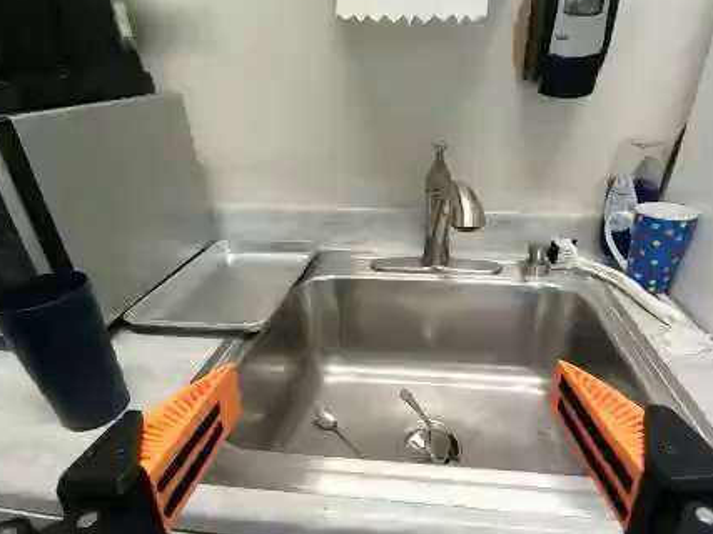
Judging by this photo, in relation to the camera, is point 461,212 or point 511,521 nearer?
point 511,521

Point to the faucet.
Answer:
(448, 211)

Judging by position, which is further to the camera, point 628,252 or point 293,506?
point 628,252

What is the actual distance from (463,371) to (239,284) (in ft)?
1.519

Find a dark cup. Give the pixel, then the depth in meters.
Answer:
[64, 351], 0.430 meters

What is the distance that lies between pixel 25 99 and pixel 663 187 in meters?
0.996

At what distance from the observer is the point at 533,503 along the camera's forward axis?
349mm

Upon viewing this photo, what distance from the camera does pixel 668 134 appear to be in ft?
2.257

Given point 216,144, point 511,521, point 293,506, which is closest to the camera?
point 511,521

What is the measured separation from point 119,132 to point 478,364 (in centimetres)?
72.6

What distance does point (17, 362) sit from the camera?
59.6 cm

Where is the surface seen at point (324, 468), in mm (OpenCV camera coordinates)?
(-32, 207, 403)

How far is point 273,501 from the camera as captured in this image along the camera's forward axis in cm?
37.9

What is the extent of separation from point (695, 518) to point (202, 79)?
0.926 m

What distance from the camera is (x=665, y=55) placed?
64.6cm

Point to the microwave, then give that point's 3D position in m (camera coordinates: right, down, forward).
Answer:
[102,201], at (-0.354, -0.091, 0.595)

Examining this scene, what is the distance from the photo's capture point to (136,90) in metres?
0.697

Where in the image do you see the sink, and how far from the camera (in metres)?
[478, 341], 0.765 metres

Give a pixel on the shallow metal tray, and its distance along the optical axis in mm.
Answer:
(222, 284), 760 mm

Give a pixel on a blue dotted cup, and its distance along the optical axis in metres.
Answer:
[658, 246], 0.609 metres

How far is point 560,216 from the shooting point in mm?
781

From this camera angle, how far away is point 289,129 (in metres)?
0.830

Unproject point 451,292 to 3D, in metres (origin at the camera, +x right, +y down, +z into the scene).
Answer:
(0.183, 0.051, 0.747)
